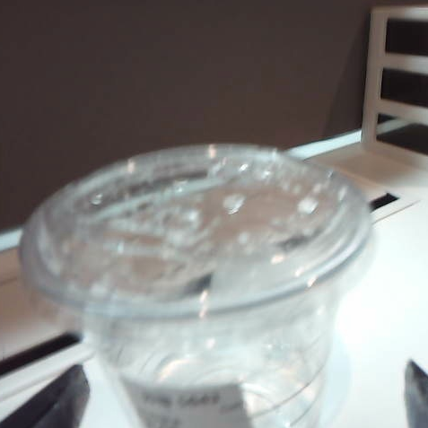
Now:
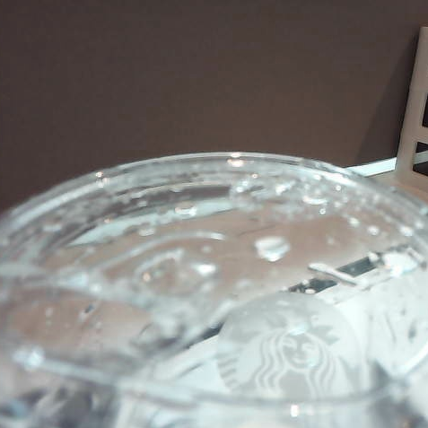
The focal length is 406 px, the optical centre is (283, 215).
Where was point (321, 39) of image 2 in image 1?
[280, 28]
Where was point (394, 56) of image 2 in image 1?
[349, 38]
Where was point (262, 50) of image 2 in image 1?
[227, 44]
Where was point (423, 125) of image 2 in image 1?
[382, 97]
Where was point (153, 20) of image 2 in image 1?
[129, 27]
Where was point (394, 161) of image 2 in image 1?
[359, 133]
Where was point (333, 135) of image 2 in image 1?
[300, 114]
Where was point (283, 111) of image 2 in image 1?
[253, 96]
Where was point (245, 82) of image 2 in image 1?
[215, 73]
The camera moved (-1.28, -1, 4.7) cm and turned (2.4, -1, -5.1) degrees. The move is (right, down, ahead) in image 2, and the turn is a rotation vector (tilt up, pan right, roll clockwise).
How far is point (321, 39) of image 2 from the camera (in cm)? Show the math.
Same point in image 1: (280, 28)
Lens distortion: small
Without the rotation = (280, 28) rotated by (-2.4, 1, 5.1) degrees = (303, 49)
Shift in x = 303 - 321 = -18 px
Pixels from centre = 303 - 283 = 20 px
Depth = (focal length * move right - pixels from centre * move ahead) / shift = (406 * (-1.28) - 20 * 4.7) / (-18) = (-519.68 - 94) / (-18) = -613.68 / (-18) = 34.1 cm
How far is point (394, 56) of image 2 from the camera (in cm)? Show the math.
Same point in image 1: (349, 38)
Lens distortion: small
Without the rotation = (349, 38) rotated by (-2.4, 1, 5.1) degrees = (370, 64)
Shift in x = 370 - 394 = -24 px
Pixels from centre = 370 - 283 = 87 px
Depth = (focal length * move right - pixels from centre * move ahead) / shift = (406 * (-1.28) - 87 * 4.7) / (-24) = (-519.68 - 408.9) / (-24) = -928.58 / (-24) = 38.7 cm
